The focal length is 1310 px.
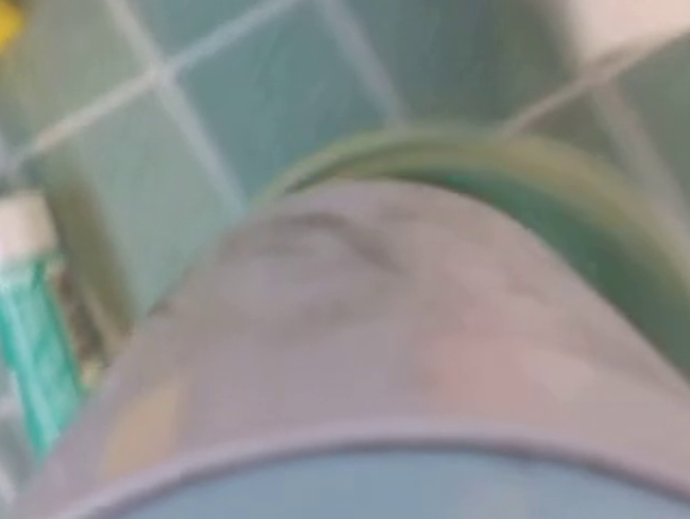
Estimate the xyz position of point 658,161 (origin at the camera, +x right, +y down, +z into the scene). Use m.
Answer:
(0.064, -0.020, 0.275)

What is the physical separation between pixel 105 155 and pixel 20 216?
24 millimetres

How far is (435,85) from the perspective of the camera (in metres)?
0.275

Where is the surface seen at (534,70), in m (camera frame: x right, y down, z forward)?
(0.039, -0.039, 0.274)

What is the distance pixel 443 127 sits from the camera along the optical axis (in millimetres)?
272

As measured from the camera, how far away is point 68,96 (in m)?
0.272

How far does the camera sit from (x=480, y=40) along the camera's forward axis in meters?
0.274

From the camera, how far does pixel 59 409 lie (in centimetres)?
26.3

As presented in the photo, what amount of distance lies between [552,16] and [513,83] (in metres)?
0.015

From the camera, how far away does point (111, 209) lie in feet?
0.900

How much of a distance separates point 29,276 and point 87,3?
5.9cm

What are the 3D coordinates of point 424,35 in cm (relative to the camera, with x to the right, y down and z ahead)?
(1.6, -4.6, 27.4)

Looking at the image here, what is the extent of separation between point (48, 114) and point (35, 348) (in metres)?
0.050

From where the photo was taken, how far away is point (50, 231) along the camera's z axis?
265 mm

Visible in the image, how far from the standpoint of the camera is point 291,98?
27.5 centimetres

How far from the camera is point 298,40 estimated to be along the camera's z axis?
274mm
